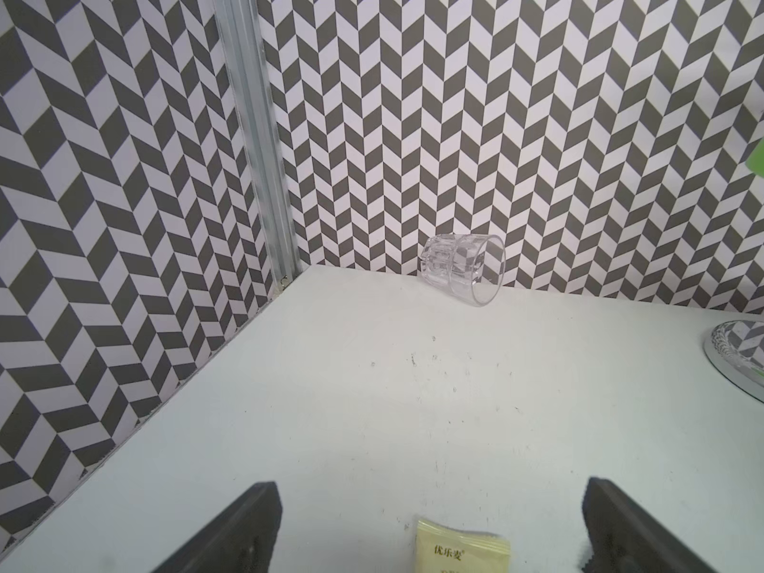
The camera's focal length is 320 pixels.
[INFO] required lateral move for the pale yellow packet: right
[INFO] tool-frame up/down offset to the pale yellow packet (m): down 0.134
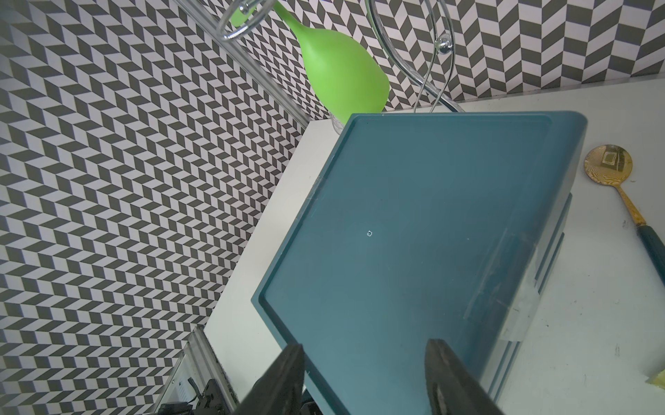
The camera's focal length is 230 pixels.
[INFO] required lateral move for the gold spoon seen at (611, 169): right
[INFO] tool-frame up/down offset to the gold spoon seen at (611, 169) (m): up 0.008
